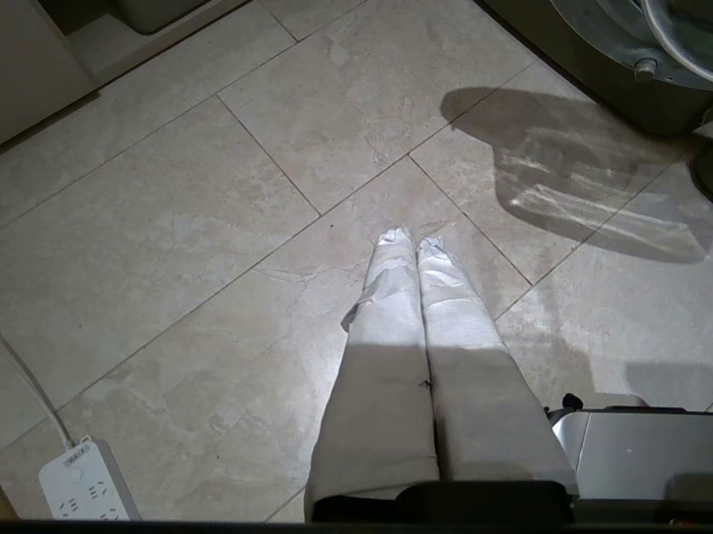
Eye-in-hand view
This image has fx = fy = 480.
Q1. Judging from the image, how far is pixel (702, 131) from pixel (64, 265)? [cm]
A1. I'd say 120.6 cm.

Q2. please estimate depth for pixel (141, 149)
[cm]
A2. Roughly 90.4 cm from the viewpoint.

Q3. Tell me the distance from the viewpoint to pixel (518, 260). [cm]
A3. Looks like 84.5 cm.

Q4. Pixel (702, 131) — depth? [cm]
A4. It's 92.1 cm away.

